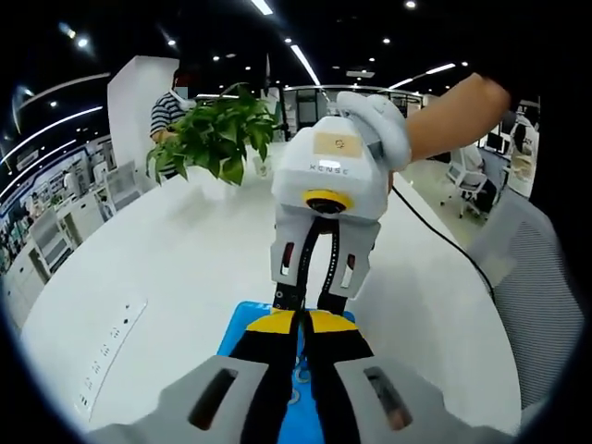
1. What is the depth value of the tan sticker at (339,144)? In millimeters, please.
94 millimeters, roughly.
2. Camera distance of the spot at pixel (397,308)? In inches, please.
8.8 inches.
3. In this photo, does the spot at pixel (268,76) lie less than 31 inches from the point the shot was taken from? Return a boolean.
False
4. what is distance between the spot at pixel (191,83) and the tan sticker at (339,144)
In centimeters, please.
Around 146.7 centimeters.
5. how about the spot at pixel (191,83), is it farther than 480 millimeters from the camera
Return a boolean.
True
